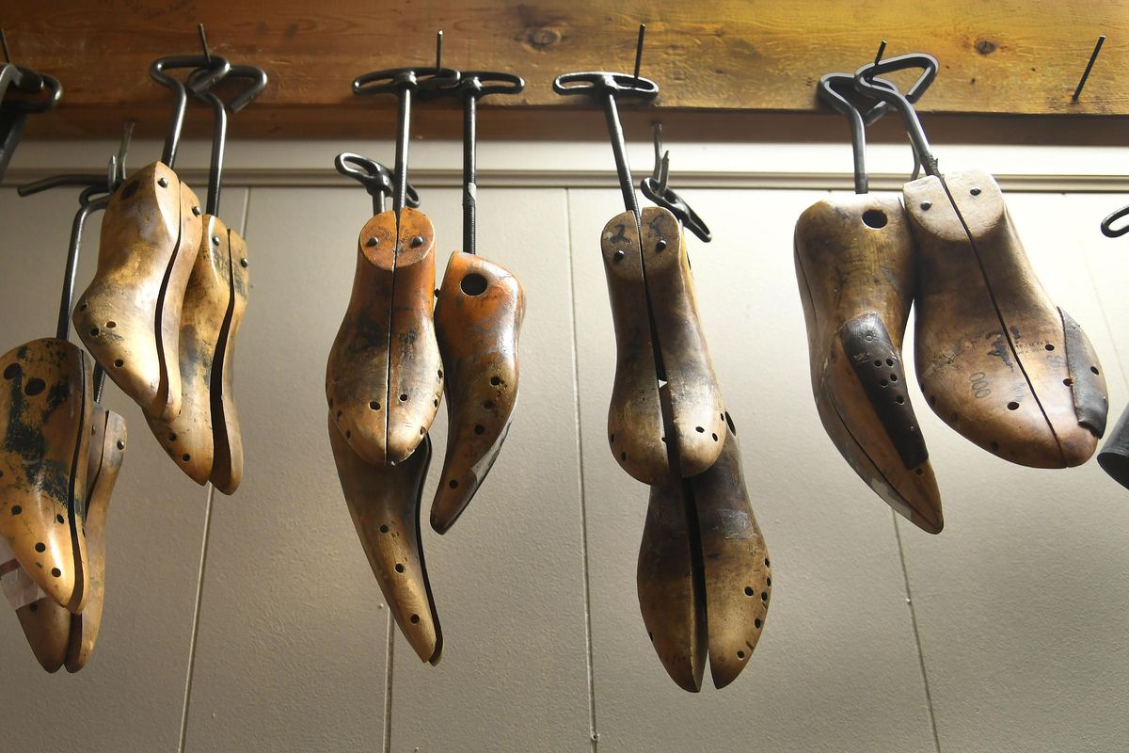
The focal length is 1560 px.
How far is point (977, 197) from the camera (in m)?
1.169
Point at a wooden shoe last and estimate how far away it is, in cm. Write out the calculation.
Location: (865, 346)
Opposite edges: (837, 201), (909, 520)
Apparent size = √((909 − 837)² + (520 − 201)²) = 327 px
Actual size ≈ 23.5 cm
Depth = focal length × actual size / apparent size = 1560 × 23.5 / 327 = 112.1 cm
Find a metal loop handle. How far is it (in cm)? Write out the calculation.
Location: (901, 100)
Opposite edges: (886, 60), (936, 174)
Apparent size = √((936 − 886)² + (174 − 60)²) = 124 px
Actual size ≈ 10.6 cm
Depth = focal length × actual size / apparent size = 1560 × 10.6 / 124 = 133.4 cm
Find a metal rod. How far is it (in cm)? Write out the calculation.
Location: (469, 169)
Opposite edges: (469, 90), (469, 253)
Apparent size = 253 − 90 = 163 px
Actual size ≈ 13.1 cm
Depth = focal length × actual size / apparent size = 1560 × 13.1 / 163 = 125.4 cm
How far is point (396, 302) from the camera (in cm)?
111.4
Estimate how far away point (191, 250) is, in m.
1.157
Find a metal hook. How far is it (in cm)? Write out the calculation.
Location: (469, 132)
Opposite edges: (465, 252), (476, 72)
Apparent size = √((476 − 465)² + (252 − 72)²) = 180 px
Actual size ≈ 15.4 cm
Depth = focal length × actual size / apparent size = 1560 × 15.4 / 180 = 133.5 cm
